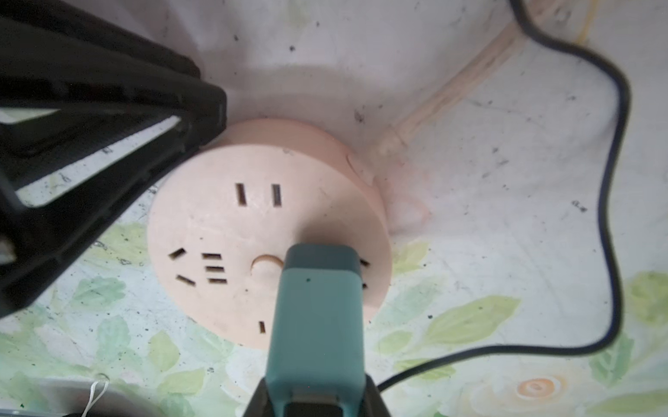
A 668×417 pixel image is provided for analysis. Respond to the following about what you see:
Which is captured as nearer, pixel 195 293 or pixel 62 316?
pixel 195 293

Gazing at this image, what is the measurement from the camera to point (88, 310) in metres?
0.175

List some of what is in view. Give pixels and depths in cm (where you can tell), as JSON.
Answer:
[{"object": "plug", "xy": [316, 301], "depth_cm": 8.3}, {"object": "black cable", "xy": [610, 176]}]

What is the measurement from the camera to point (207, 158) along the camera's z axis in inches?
3.69

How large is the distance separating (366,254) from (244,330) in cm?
7.1

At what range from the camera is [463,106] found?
114mm

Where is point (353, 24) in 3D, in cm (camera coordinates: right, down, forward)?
(0.6, -5.8, 10.3)

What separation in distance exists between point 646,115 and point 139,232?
22.1 centimetres

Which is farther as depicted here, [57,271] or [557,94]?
[557,94]

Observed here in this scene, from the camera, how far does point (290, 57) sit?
0.352ft

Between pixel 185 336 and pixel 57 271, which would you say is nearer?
pixel 57 271

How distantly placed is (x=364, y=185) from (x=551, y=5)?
7.7 centimetres

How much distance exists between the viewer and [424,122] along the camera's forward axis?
11.7 centimetres

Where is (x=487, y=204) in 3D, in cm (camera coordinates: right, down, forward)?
(6.7, -0.1, 13.3)

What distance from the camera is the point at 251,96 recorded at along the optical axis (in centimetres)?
11.4

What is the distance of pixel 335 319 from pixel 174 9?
0.365 feet

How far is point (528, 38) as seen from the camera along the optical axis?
0.340 ft

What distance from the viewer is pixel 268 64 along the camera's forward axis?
4.28 inches
